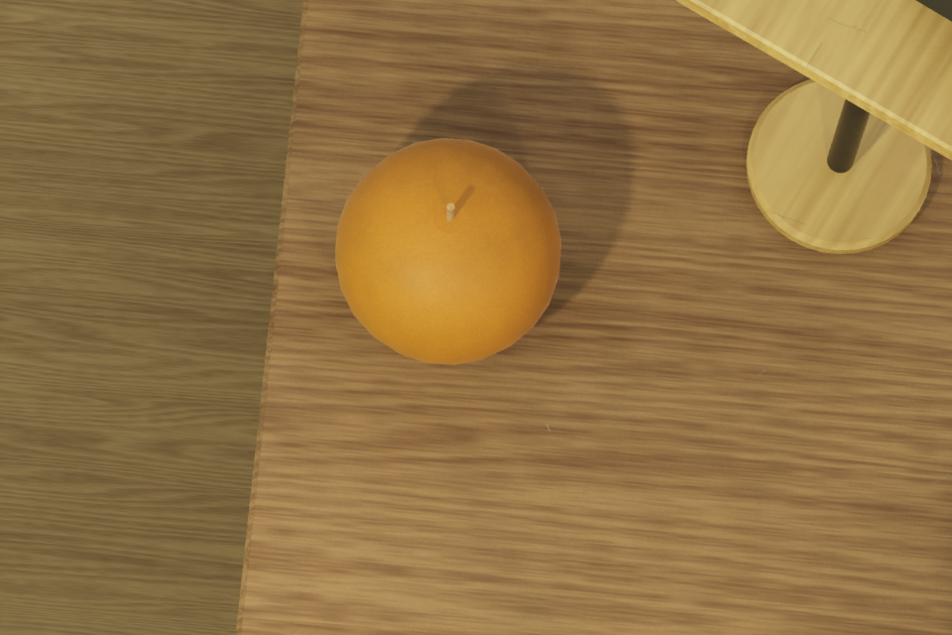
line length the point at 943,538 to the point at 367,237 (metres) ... 0.21
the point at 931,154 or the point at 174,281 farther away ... point at 174,281
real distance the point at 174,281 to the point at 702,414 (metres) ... 0.73
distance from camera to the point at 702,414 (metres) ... 1.37
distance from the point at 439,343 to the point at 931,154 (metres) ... 0.19
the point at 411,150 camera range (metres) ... 1.33
